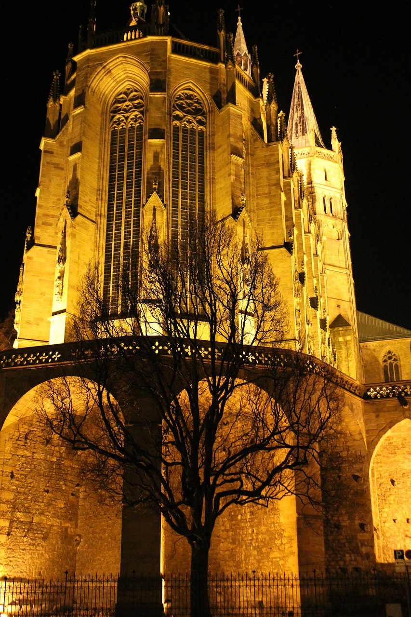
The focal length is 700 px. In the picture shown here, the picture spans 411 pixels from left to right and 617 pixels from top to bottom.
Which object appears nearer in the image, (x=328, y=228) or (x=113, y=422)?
(x=113, y=422)

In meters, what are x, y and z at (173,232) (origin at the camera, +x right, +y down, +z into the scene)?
(-1.21, -2.90, 26.59)

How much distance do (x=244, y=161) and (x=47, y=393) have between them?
12909mm

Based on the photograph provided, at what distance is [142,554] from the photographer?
58.6 feet

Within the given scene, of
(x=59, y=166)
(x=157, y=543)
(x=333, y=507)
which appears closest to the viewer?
(x=157, y=543)

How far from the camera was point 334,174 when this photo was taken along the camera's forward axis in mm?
54656

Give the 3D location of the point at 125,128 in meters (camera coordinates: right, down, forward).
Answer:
(-3.25, -7.33, 28.59)

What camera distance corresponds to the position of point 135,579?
57.7ft

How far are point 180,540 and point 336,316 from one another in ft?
91.2

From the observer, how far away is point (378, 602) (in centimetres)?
2059

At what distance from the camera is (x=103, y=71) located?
28.8 meters

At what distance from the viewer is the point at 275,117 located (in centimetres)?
3153

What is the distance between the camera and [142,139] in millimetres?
28125

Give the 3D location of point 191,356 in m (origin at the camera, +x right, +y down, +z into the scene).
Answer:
(-0.37, 1.24, 17.86)

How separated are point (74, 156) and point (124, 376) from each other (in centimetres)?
1161

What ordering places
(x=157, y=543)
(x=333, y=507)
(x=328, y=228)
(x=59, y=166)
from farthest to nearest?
(x=328, y=228)
(x=59, y=166)
(x=333, y=507)
(x=157, y=543)

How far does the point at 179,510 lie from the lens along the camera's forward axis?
1493 cm

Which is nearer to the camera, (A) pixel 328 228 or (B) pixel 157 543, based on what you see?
(B) pixel 157 543

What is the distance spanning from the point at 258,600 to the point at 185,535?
6149 millimetres

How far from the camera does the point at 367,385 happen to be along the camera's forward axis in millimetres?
24656

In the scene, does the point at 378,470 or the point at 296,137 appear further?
the point at 296,137

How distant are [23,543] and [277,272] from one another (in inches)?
522

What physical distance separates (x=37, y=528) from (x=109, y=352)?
654 centimetres
